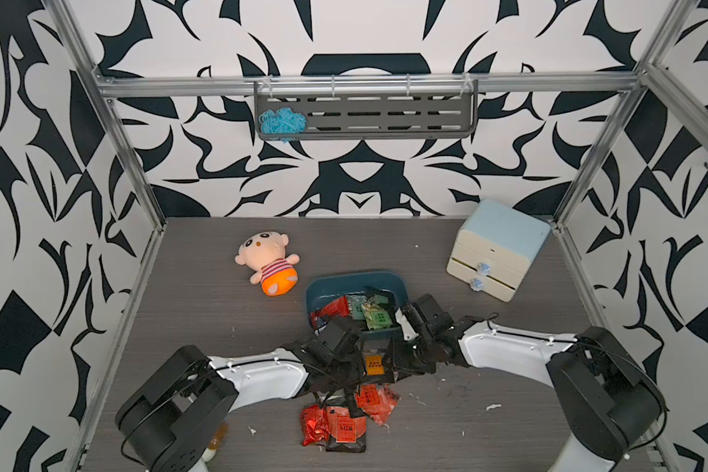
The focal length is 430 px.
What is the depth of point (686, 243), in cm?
82.7
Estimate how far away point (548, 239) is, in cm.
101.6
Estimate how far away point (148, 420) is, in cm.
44.8
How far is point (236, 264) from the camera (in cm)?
106.3
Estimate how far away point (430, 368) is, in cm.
85.7
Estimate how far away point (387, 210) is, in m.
1.25
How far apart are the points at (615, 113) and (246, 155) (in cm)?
89.6
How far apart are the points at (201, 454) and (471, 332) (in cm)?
42.2
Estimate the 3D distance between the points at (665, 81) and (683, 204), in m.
0.25
